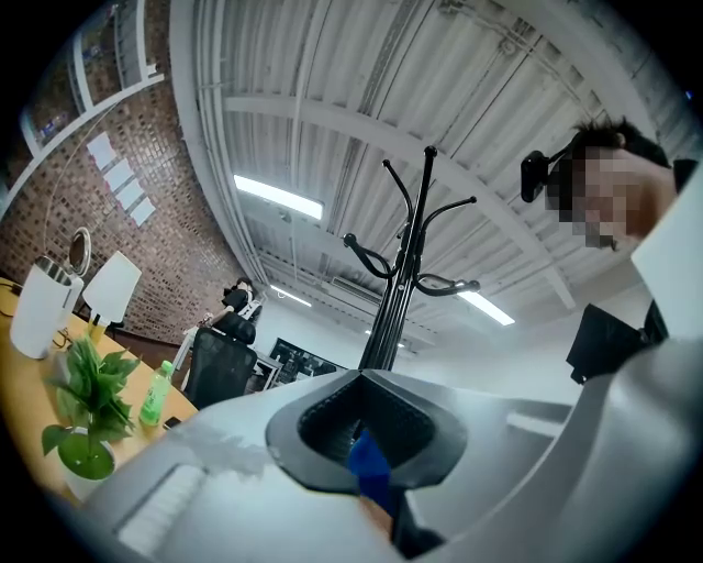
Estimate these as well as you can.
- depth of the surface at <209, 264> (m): 2.6
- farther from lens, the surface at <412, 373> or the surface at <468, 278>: surface at <412, 373>
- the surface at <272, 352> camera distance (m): 4.5
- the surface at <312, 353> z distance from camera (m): 4.6
